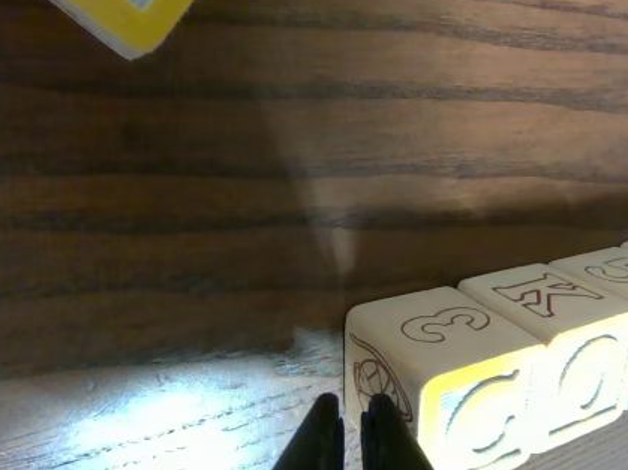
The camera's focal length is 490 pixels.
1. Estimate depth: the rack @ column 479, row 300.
I'd need a view that shows the rack, and this one doesn't.
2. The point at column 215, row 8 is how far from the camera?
3.2 inches.
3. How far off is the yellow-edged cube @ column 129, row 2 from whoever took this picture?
2.0 inches.
